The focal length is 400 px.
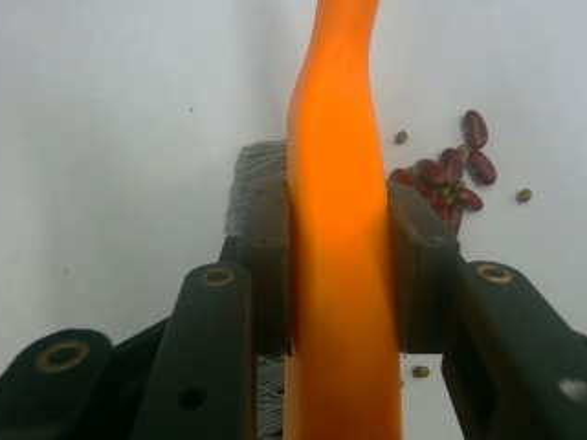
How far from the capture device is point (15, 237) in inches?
5.88

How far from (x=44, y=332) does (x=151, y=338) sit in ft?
0.312

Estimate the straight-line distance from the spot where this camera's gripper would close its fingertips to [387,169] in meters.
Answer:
0.062

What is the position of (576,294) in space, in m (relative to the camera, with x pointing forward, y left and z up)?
(0.150, -0.109, -0.029)

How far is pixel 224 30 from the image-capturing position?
7.03 inches

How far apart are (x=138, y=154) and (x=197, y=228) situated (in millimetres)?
39

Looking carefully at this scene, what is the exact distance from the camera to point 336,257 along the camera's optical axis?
0.276ft

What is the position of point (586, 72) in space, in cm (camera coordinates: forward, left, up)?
(17.9, -13.5, 6.8)

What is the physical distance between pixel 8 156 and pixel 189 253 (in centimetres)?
8.3

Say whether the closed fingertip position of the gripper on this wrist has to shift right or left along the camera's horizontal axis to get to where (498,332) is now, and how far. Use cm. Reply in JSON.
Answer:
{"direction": "right", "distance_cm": 1.9}

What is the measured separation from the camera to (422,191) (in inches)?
6.19

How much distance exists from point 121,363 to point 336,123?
6.0 centimetres

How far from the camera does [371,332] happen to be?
0.081m

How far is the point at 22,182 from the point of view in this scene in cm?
15.5

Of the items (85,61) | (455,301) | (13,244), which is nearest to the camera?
(455,301)

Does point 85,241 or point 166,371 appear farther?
point 85,241

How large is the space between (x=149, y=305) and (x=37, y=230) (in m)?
0.052

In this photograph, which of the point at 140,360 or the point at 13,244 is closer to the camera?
the point at 140,360

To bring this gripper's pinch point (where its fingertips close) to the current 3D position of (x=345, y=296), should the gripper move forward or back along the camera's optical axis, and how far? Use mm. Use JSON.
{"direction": "back", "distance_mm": 30}

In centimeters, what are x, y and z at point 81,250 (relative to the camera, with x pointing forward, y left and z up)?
(14.9, 7.8, -1.1)

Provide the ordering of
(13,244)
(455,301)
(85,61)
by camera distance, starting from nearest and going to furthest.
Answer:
(455,301)
(13,244)
(85,61)

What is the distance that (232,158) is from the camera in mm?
161

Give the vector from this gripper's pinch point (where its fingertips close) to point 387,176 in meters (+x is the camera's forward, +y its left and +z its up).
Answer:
(0.049, -0.027, 0.024)

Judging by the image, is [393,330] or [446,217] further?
[446,217]

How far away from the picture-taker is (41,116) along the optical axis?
0.164 metres

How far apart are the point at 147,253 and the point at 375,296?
0.097m

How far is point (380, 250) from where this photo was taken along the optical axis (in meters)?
0.086
